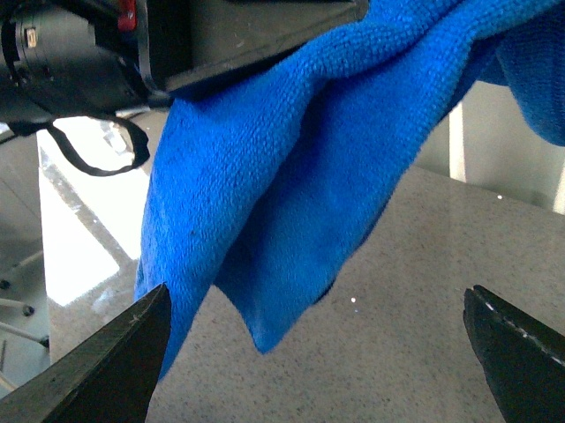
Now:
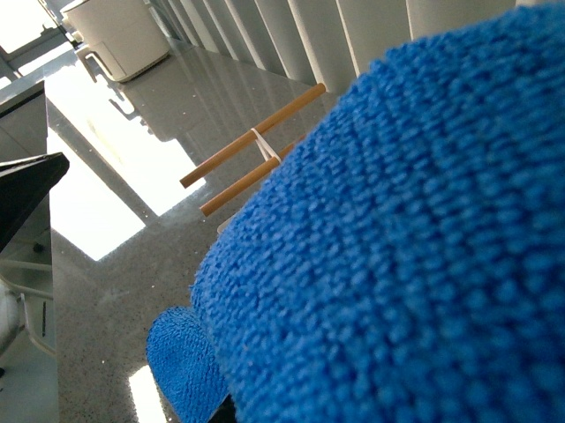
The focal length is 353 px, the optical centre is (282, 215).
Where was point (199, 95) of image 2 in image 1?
hidden
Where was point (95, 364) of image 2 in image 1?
hidden
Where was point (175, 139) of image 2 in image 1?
hidden
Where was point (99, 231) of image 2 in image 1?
[94, 245]
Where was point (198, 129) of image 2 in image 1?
hidden
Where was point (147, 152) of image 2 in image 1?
[142, 180]
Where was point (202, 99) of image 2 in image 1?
hidden
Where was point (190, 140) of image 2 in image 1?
hidden
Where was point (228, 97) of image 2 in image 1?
hidden
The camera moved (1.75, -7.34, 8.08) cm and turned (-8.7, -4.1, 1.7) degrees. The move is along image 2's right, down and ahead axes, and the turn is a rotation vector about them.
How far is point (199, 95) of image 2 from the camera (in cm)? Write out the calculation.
Match in image 1: hidden, so can't triangulate
Estimated depth ≈ 99.0 cm
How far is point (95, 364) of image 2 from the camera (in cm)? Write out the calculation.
Match in image 1: hidden, so can't triangulate
Estimated depth ≈ 46.8 cm
